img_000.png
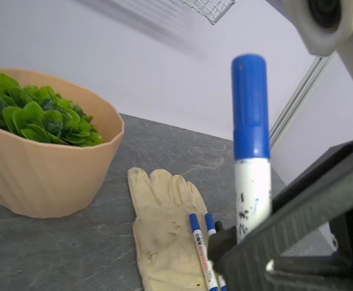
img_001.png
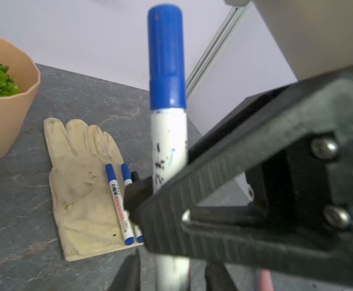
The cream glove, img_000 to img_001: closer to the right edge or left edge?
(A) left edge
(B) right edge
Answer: (A) left edge
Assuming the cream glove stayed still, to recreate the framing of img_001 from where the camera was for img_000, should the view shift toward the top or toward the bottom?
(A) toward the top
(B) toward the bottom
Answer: (B) toward the bottom
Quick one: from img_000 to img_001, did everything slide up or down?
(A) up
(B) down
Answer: (A) up
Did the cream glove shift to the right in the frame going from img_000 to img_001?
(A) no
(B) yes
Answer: (A) no
